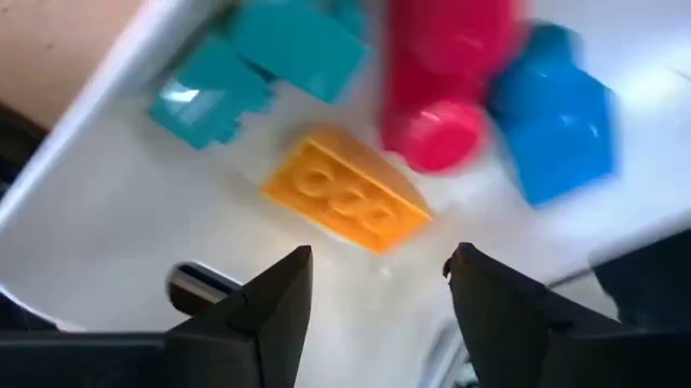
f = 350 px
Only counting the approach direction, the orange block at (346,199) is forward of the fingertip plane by 0.030 metres.
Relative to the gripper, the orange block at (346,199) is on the left.
